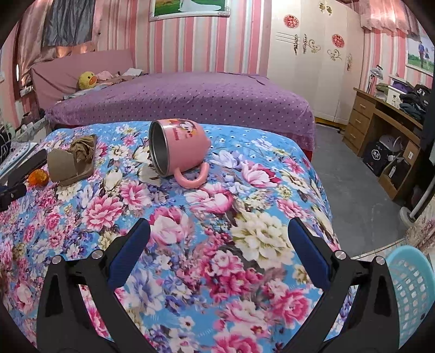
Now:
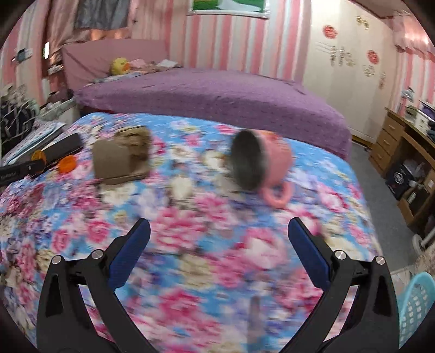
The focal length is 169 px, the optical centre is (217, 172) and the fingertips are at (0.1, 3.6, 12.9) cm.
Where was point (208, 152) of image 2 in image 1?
[139, 148]
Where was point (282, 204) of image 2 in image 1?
[195, 185]
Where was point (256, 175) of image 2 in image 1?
[165, 160]
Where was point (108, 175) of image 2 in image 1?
[61, 178]
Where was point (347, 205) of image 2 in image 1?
[279, 179]
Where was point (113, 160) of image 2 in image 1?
[64, 165]
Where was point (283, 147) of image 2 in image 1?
[191, 130]
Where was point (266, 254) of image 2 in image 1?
[171, 230]
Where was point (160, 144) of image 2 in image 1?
[104, 148]
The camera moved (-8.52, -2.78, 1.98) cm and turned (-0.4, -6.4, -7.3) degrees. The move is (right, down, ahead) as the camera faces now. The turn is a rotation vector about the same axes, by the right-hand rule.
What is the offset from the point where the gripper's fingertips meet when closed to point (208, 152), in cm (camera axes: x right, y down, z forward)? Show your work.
Match in image 1: (139, 148)
Lens distortion: too large to triangulate
Estimated depth ≈ 27.1 cm
Right of the camera = (x - centre x) * depth / focal length = (208 - 217) * 27.1 / 169 = -1.4 cm
Down from the camera = (y - centre y) * depth / focal length = (152 - 172) * 27.1 / 169 = -3.2 cm
Offset = (right, down, depth) - fingertips = (-1.4, -3.2, 27.1) - (0.1, 3.6, 12.9) = (-1.5, -6.8, 14.2) cm
If I closed now, would that point be between the fingertips? no
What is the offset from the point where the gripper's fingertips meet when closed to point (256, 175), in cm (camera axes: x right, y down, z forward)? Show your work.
Match in image 1: (165, 160)
Lens distortion: small
Without the rotation = (165, 160) rotated by (0.4, 6.4, 7.3) degrees = (187, 154)
Shift in x = 187 - 256 = -69 px
Pixels from centre = 187 - 217 = -30 px
Depth = (focal length * move right - pixels from centre * move ahead) / shift = (169 * (-8.52) - (-30) * 1.98) / (-69) = (-1439.88 - (-59.4)) / (-69) = -1380.48 / (-69) = 20.0 cm
Right of the camera ≈ 4.8 cm
Down from the camera ≈ 0.3 cm
Offset = (right, down, depth) - fingertips = (4.8, 0.3, 20.0) - (0.1, 3.6, 12.9) = (4.7, -3.3, 7.1) cm
If I closed now, would that point be between the fingertips? no
